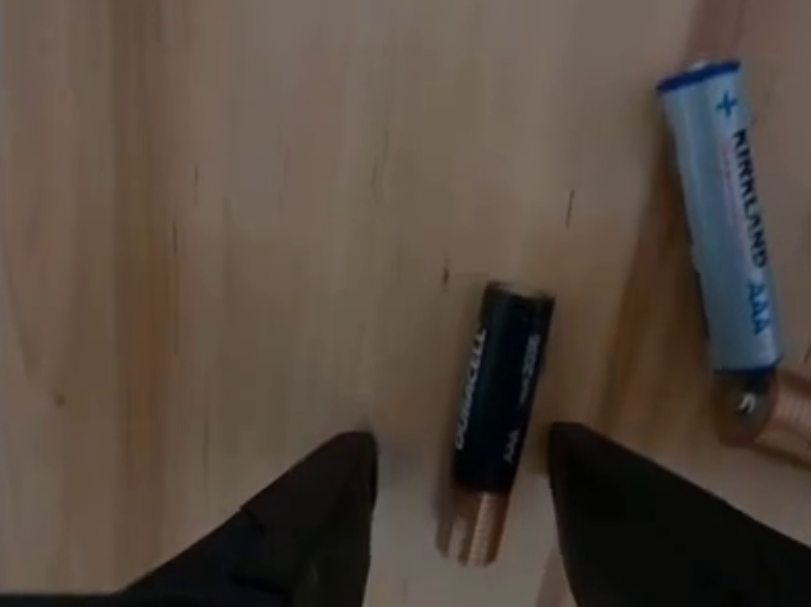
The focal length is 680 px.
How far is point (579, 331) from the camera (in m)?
0.102
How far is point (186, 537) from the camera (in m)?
0.109
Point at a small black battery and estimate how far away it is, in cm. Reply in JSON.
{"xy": [498, 414], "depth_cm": 10.1}
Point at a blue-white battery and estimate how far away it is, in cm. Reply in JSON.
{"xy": [730, 248], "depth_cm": 9.1}
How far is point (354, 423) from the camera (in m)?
0.105
